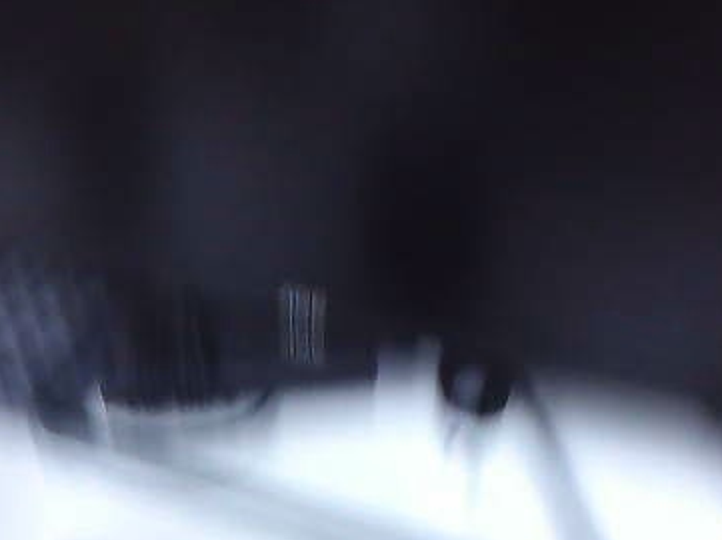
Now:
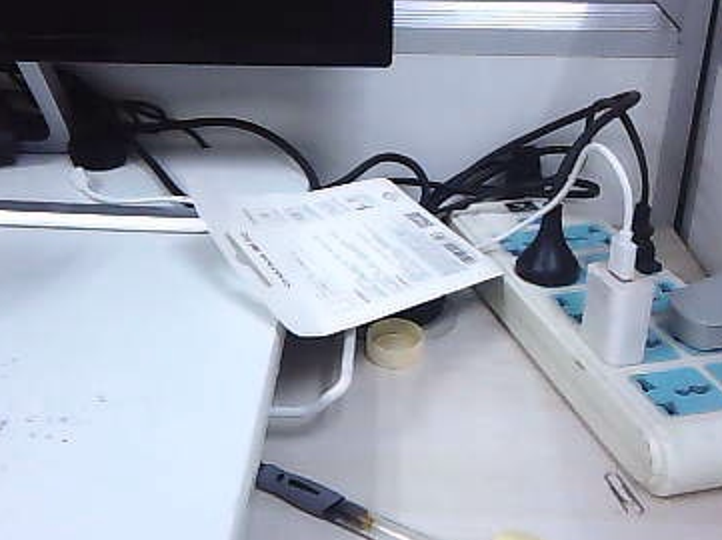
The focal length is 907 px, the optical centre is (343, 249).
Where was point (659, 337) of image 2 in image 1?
out of view
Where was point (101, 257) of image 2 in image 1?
out of view
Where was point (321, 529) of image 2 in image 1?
out of view
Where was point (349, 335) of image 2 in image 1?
out of view
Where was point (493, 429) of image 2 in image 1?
out of view
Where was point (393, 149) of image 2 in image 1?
out of view
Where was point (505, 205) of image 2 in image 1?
out of view
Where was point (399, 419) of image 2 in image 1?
out of view
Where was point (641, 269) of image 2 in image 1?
out of view
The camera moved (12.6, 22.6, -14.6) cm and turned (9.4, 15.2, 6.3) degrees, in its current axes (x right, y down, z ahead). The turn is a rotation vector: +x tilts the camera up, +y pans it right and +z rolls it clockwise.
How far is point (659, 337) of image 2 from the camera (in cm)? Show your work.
Match in image 1: out of view, so can't triangulate
Estimated depth ≈ 44.6 cm
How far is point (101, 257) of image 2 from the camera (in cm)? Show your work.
Match in image 1: out of view, so can't triangulate
Estimated depth ≈ 48.3 cm
